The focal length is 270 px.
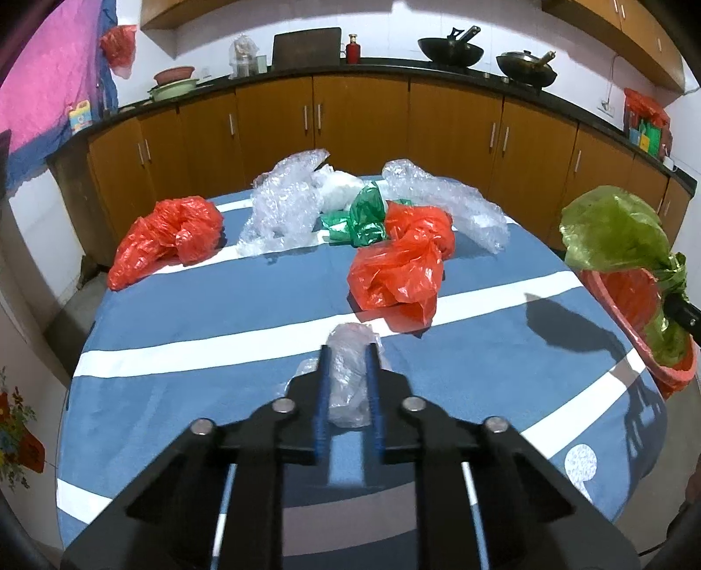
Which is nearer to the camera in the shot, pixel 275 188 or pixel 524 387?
pixel 524 387

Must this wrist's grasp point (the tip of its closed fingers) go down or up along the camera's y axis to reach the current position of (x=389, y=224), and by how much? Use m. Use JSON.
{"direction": "up", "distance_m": 0.087}

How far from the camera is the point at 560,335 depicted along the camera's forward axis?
0.186 meters

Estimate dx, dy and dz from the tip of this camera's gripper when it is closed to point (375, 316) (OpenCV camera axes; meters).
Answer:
(0.020, -0.010, 0.078)

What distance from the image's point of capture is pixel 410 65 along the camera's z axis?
1104 mm

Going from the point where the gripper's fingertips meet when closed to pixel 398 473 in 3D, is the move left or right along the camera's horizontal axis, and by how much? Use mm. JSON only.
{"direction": "right", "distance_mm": 26}

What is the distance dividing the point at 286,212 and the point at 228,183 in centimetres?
119.2

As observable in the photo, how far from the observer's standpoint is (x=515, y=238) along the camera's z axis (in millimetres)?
302

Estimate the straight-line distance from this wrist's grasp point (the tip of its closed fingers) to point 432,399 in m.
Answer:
0.068

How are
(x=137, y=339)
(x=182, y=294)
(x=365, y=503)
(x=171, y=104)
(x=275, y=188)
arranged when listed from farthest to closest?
(x=171, y=104), (x=275, y=188), (x=182, y=294), (x=137, y=339), (x=365, y=503)

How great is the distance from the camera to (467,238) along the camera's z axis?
11.81 inches

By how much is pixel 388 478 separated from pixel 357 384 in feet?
0.197

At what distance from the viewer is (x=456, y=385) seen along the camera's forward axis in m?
0.161

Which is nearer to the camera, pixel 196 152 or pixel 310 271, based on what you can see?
pixel 310 271

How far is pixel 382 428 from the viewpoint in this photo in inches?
2.76

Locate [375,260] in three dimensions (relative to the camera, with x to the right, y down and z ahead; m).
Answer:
(0.018, -0.018, 0.196)

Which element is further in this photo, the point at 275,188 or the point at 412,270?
the point at 275,188

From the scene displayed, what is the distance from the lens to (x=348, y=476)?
0.118m

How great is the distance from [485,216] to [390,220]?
132 mm

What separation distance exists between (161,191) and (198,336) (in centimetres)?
129.8

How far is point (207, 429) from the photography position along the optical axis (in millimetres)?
62

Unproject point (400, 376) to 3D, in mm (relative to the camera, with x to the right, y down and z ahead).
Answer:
(19, 34, 95)

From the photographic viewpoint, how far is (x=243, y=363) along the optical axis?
0.173 meters

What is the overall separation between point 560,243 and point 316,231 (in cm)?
135.3

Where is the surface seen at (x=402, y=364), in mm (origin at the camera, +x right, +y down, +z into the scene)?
(36, 54, 176)

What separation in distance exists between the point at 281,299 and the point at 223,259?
0.098 meters

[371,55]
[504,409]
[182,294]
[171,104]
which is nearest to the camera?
[504,409]
